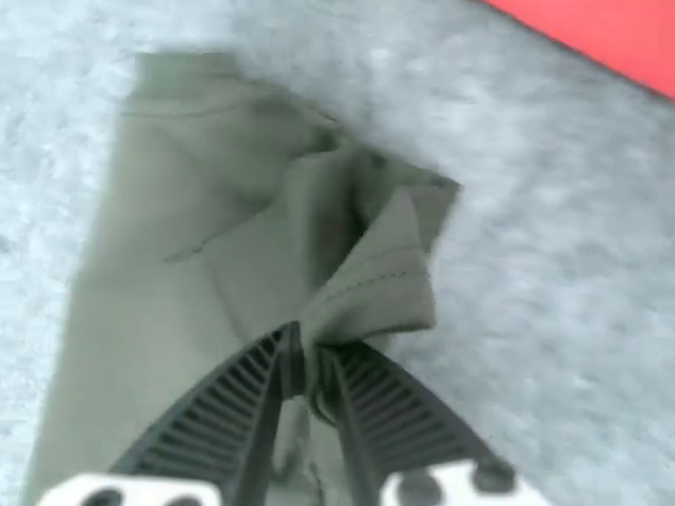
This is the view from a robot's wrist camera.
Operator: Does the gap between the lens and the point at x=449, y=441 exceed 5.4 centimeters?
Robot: Yes.
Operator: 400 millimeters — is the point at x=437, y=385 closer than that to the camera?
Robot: Yes.
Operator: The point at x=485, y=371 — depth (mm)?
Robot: The camera is 181 millimeters from the point at x=485, y=371.
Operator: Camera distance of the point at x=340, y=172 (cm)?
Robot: It's roughly 17.2 centimeters from the lens.
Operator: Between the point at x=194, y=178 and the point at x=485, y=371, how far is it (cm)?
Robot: Estimated: 13.6 centimeters.
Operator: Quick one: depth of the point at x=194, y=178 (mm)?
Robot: Roughly 191 millimeters.
